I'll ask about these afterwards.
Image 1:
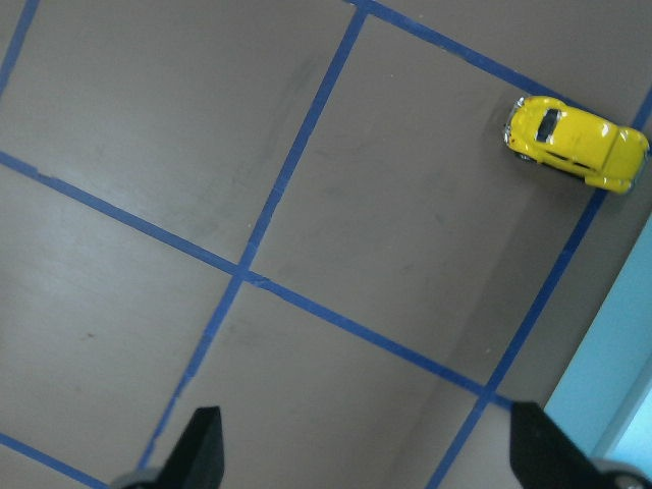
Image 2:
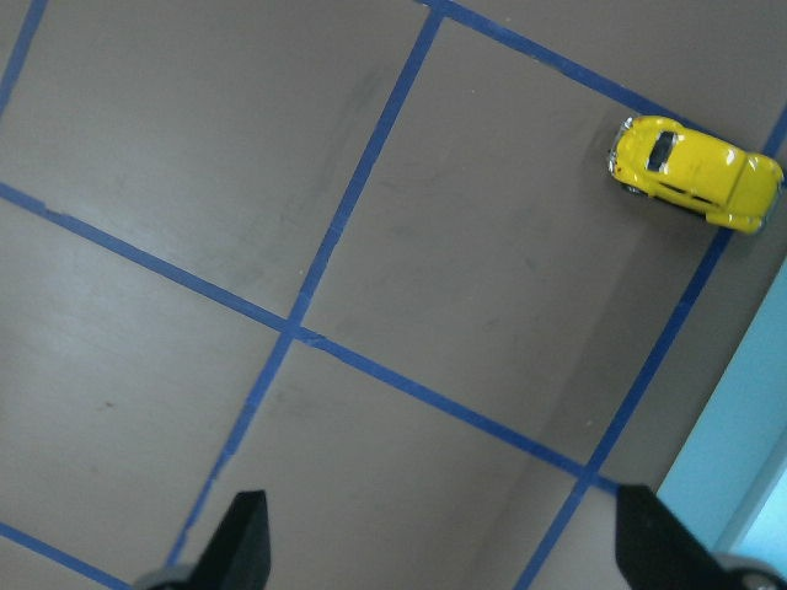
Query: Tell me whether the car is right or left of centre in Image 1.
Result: right
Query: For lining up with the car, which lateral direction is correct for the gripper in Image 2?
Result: right
